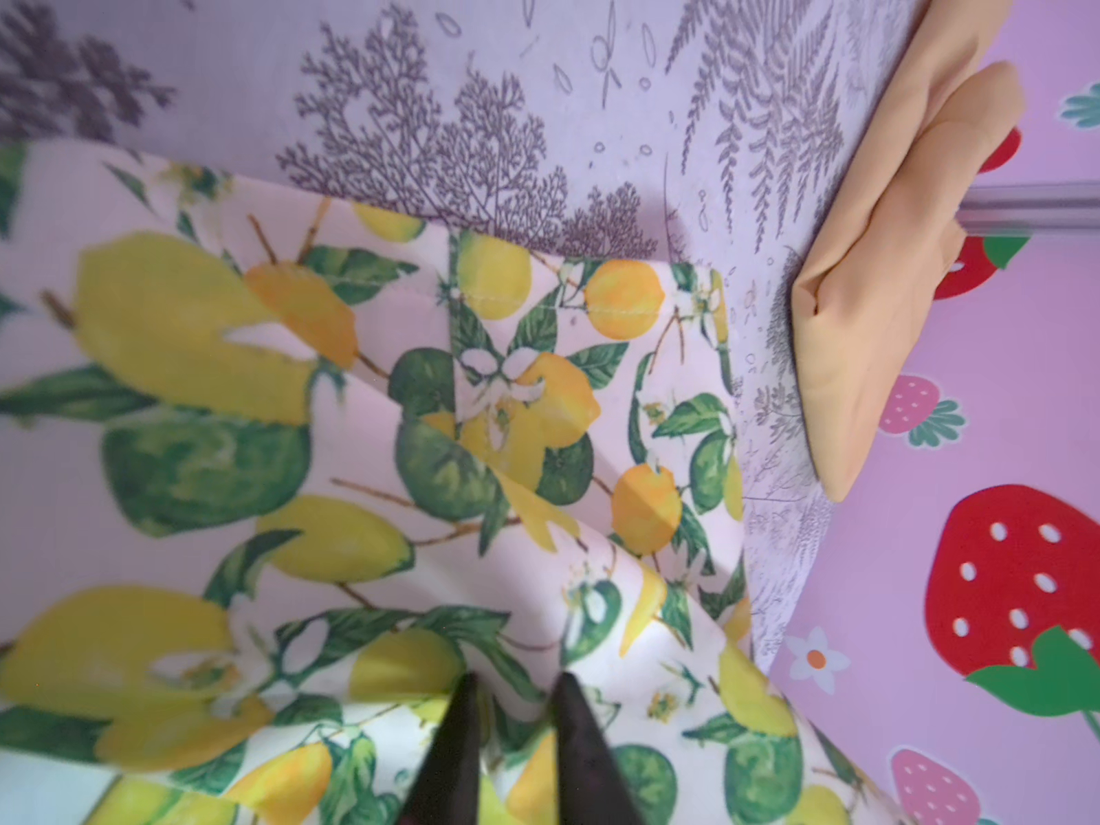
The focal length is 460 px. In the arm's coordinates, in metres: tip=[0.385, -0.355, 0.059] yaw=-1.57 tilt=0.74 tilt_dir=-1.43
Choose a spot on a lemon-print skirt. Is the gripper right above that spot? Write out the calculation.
Lemon-print skirt: pixel (299, 454)
Spot straight below the gripper: (518, 697)
Offset right in the picture ≈ -0.028 m
Offset up in the picture ≈ 0.052 m
Picture right, in the arm's axes = (cos(yaw), sin(yaw)) = (cos(-1.57), sin(-1.57)) = (0.001, -1.000)
Picture up, in the arm's axes = (-sin(yaw), cos(yaw)) = (1.000, 0.001)
Move = offset right * picture right + offset up * picture up = -0.028 * (0.001, -1.000) + 0.052 * (1.000, 0.001) = (0.052, 0.028) m
New position = tip + move = (0.385, -0.355) + (0.052, 0.028) = (0.437, -0.327) m
Length of the move = sqrt(0.052^2 + 0.028^2) = 0.059 m
Lined up (within 0.02 m)? 0.059 >= 0.02, so no
